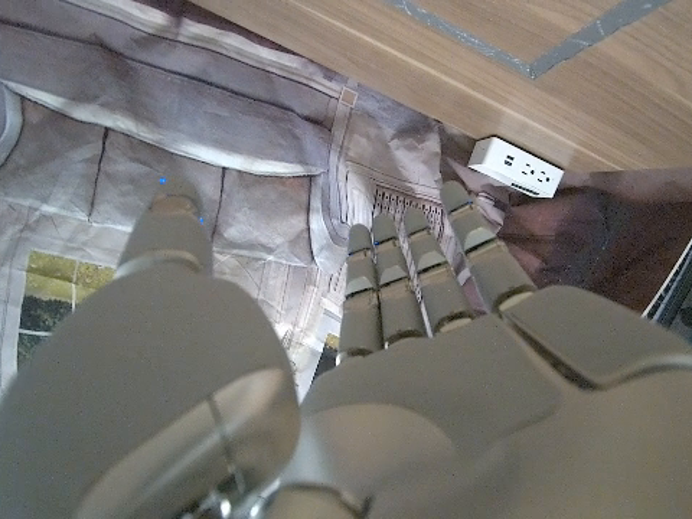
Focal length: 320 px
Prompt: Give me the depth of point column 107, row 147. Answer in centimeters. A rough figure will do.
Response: About 57 centimeters.

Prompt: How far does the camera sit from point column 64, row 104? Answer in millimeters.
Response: About 587 millimeters.

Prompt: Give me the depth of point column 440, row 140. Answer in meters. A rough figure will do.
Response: About 0.56 meters.

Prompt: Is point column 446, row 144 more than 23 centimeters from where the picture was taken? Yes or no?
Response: Yes.

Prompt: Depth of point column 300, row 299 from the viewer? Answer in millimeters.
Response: About 654 millimeters.

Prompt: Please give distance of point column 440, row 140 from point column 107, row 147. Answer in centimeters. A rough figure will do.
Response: About 56 centimeters.

